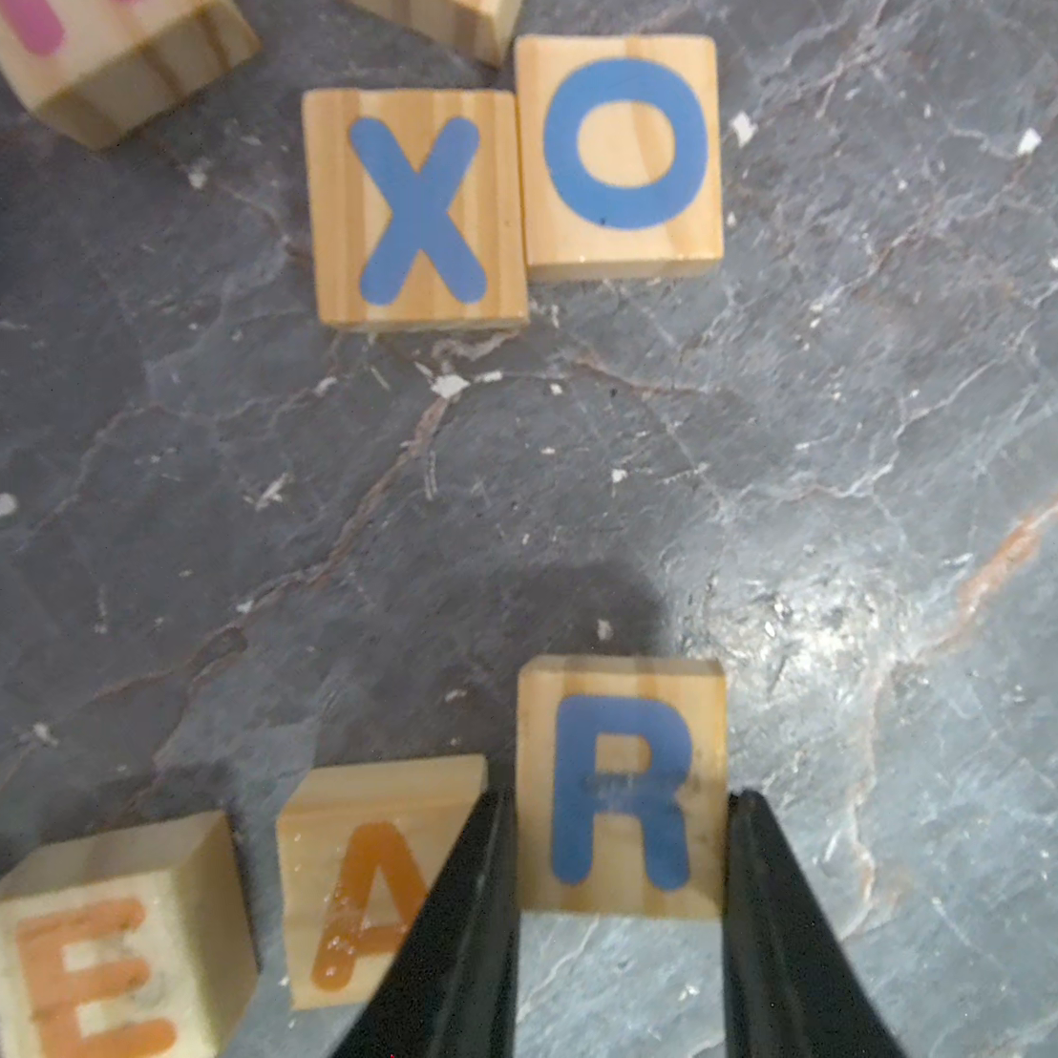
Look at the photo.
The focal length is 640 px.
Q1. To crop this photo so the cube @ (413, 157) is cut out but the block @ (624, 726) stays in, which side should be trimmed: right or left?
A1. left

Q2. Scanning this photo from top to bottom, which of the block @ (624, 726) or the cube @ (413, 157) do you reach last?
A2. the block

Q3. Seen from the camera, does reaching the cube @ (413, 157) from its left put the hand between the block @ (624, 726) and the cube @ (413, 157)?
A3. no

